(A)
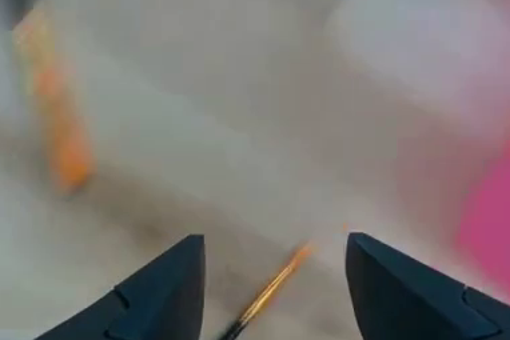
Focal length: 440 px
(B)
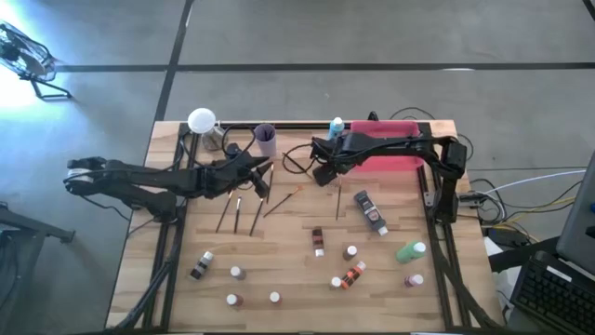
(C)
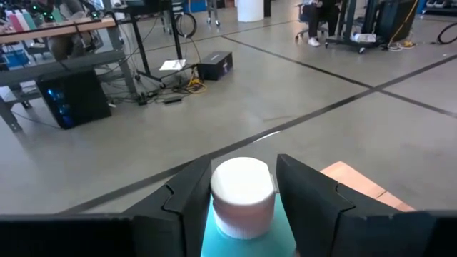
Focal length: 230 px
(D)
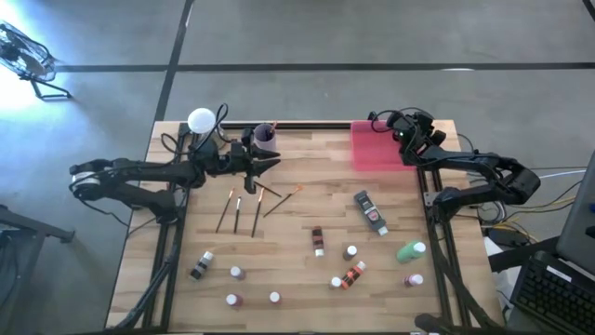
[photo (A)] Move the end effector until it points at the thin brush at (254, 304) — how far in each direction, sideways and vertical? Left by 0.7 centimetres, down by 5.0 centimetres.
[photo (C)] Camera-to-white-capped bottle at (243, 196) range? 8.9 centimetres.
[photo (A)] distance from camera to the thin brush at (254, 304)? 17.1 centimetres.
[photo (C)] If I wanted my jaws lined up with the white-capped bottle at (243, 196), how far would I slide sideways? Left by 0.4 centimetres.
